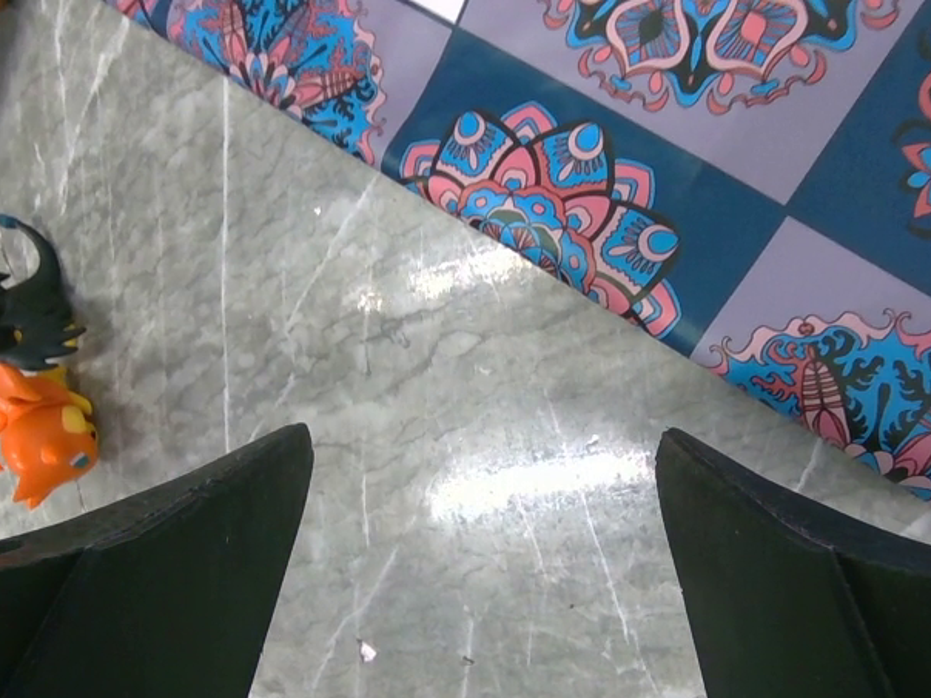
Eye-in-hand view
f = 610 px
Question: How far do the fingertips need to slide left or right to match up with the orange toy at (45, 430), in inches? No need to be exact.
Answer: 8 inches left, roughly.

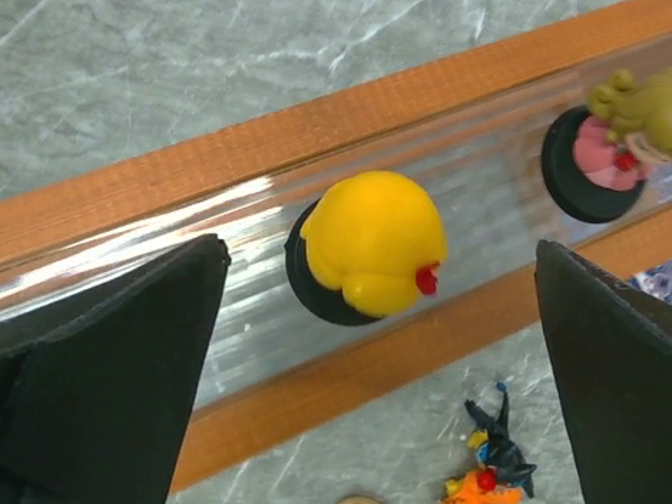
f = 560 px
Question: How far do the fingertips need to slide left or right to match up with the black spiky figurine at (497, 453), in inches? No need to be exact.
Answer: 3 inches right, roughly.

